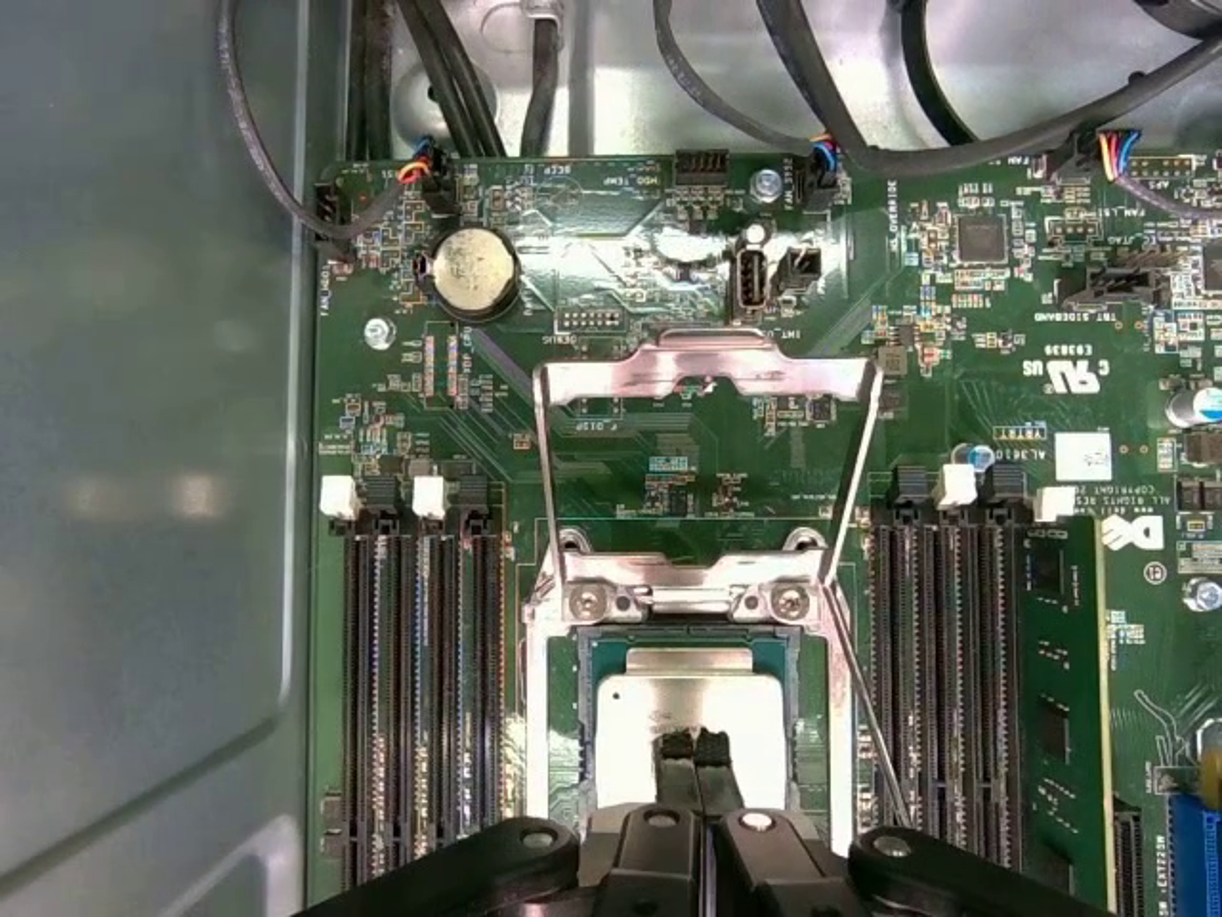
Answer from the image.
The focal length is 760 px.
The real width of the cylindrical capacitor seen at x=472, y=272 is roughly 0.9 inches.
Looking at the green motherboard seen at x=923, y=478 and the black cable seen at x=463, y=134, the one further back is the black cable.
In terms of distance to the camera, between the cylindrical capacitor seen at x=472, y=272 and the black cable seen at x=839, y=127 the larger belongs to the cylindrical capacitor.
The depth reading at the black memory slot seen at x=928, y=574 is 6.9 inches.
